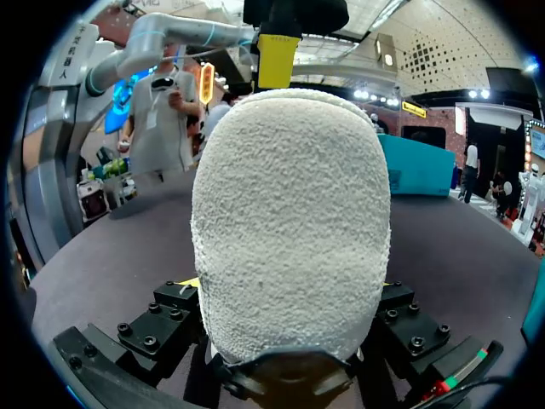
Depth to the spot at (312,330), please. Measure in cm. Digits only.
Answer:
4.6
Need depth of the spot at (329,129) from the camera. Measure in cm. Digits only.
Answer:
5.1
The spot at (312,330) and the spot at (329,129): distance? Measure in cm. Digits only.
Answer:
6.3
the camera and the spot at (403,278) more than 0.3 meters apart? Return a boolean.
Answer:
false
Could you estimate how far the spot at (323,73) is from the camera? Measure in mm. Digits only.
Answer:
4858
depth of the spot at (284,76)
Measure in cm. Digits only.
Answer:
9.4
